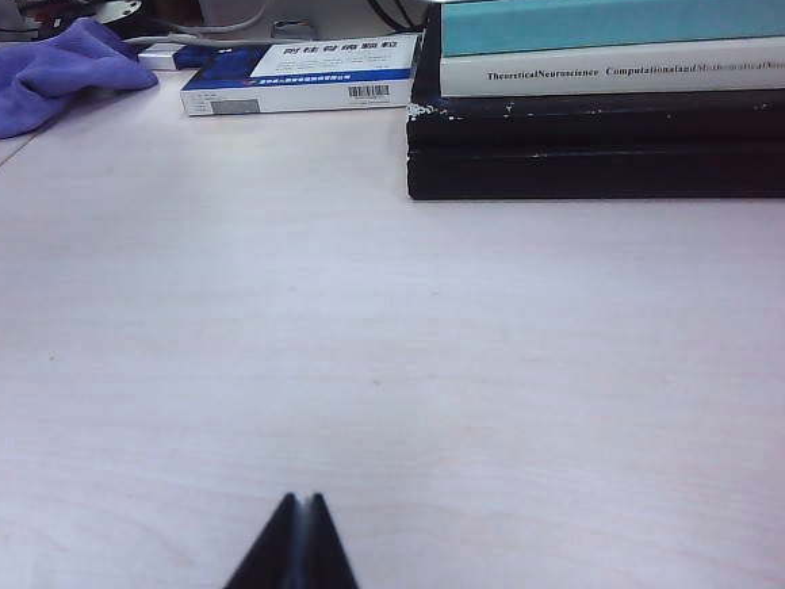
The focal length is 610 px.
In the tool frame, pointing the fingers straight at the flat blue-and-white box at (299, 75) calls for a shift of 4.8 cm left and 4.8 cm down.
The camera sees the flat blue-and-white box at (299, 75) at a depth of 49.0 cm.
